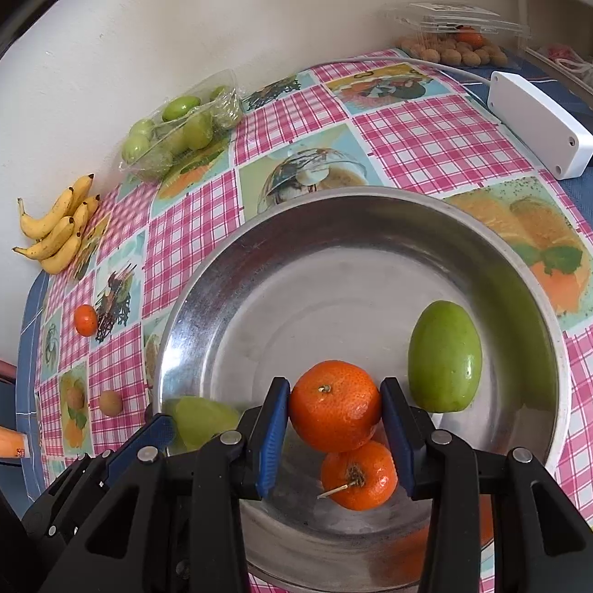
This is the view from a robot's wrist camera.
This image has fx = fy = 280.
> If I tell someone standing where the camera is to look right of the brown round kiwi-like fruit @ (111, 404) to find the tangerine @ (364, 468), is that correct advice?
yes
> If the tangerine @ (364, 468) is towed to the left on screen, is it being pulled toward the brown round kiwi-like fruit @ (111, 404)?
yes
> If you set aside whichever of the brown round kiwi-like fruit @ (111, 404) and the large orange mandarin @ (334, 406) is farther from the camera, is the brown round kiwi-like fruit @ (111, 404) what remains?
no
